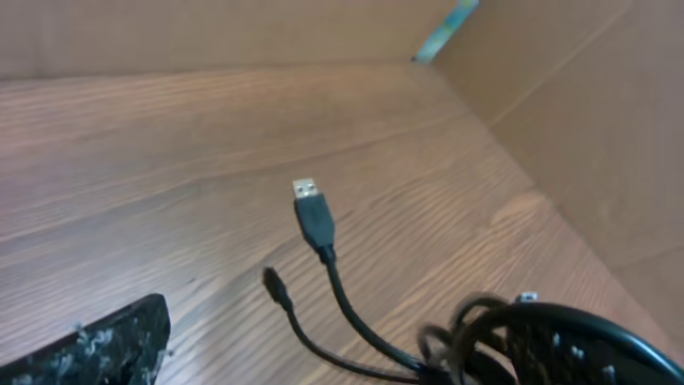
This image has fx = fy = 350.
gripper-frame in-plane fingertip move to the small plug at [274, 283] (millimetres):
67 to the left, 156 down
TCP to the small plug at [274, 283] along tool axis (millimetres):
194
